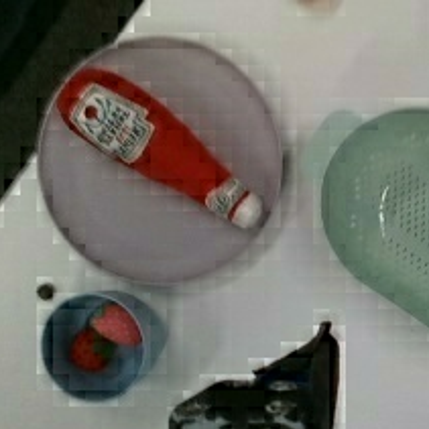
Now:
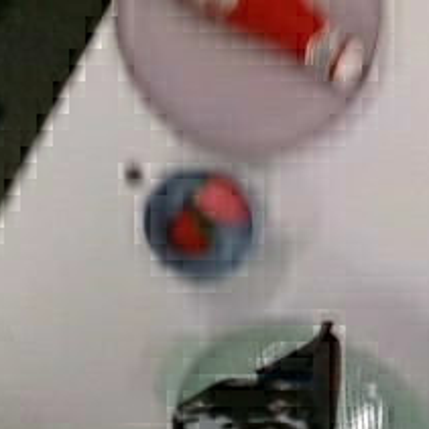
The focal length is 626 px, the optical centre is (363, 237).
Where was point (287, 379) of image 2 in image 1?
on the gripper
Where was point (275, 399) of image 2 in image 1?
on the gripper
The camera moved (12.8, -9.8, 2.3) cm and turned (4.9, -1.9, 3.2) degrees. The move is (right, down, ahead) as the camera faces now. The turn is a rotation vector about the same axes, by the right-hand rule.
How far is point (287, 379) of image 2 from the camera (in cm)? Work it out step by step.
Same point in image 1: it moves with the camera, so can't triangulate
Depth ≈ 12.6 cm
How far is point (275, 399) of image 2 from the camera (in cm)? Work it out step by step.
Same point in image 1: it moves with the camera, so can't triangulate
Depth ≈ 11.8 cm
